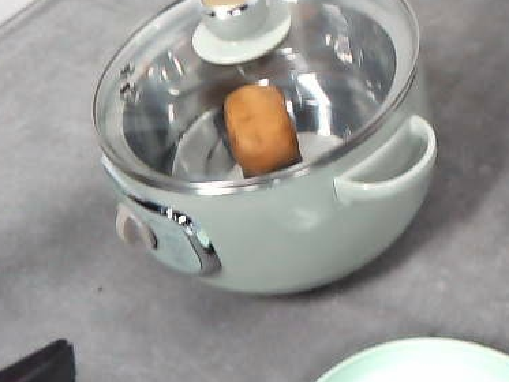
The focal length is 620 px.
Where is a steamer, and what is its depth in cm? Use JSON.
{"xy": [276, 205], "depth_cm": 37.9}
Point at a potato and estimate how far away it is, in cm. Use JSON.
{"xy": [262, 128], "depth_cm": 46.0}
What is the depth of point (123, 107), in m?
0.47
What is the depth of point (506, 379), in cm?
38.2
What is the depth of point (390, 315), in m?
0.45
